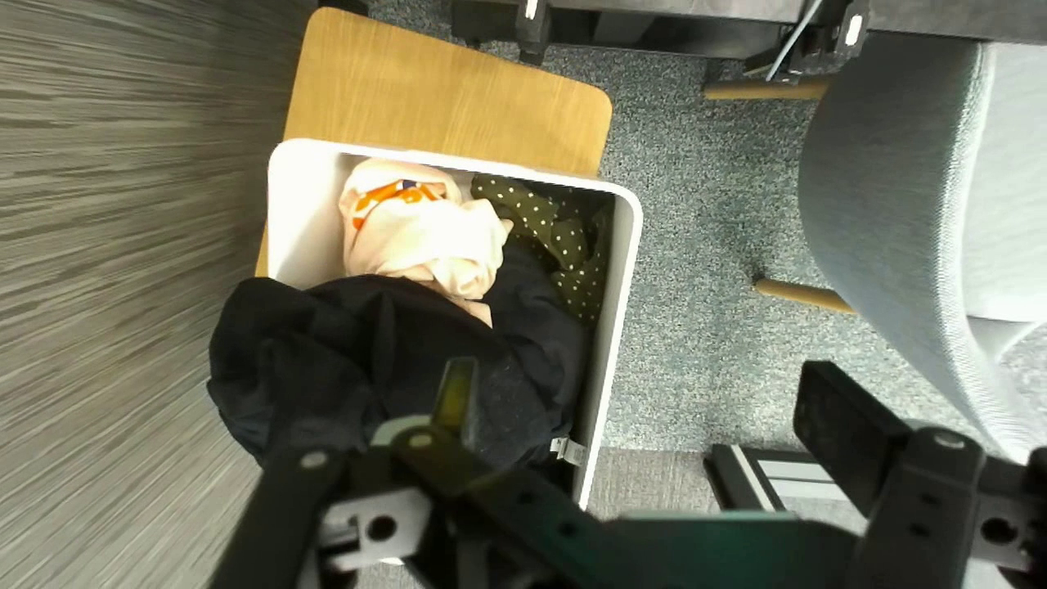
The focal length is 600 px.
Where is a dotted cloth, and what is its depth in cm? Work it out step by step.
Pixel: (568, 240)
Edges: (533, 250), (595, 198)
Size in pixels = √((595 − 533)² + (250 − 198)²) = 81 px
Actual size ≈ 7.7 cm
Distance from the camera = focal length × actual size / size in pixels = 600 × 7.7 / 81 = 57.0 cm
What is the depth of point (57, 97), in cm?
49.6
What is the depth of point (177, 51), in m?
0.640
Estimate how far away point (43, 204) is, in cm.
49.8
